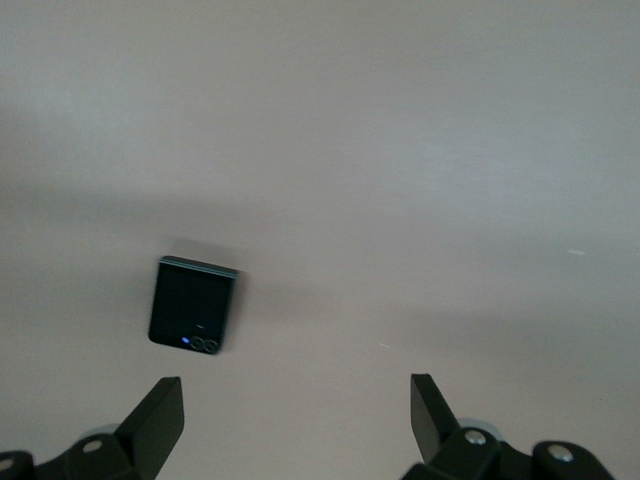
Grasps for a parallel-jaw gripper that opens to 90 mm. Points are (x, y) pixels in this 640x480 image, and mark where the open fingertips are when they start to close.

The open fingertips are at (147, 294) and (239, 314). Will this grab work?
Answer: Yes

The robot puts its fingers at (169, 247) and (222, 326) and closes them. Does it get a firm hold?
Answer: No

